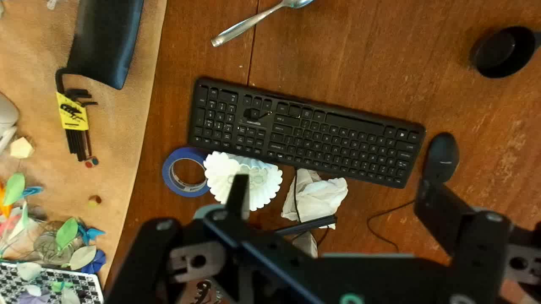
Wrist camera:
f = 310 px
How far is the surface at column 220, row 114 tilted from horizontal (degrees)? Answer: 3 deg
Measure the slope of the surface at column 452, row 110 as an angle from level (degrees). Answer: 0 deg
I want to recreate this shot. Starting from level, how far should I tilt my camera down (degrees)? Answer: 65 deg
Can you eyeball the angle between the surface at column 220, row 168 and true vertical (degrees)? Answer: 70 deg
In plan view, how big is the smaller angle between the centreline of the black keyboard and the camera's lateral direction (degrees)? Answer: 12 deg
